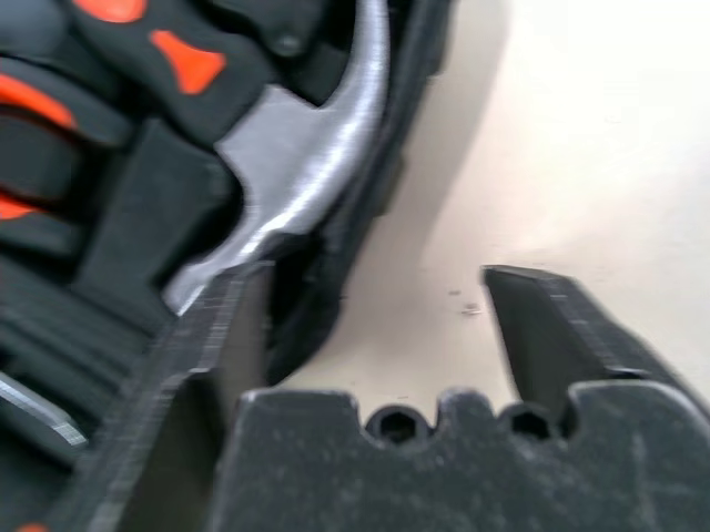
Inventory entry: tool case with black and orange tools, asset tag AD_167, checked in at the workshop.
<question>What's the distance from my viewpoint to the spot at pixel (509, 183)?</question>
<answer>It's roughly 12.0cm from the lens.</answer>
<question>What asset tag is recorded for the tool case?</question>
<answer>The tool case is recorded under asset tag AD_167.</answer>
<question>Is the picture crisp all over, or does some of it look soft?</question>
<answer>Much of it looks soft and blurry, including the tools in the case.</answer>
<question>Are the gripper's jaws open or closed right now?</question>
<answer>They are open</answer>
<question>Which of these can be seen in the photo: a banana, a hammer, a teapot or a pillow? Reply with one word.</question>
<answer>Hammer</answer>
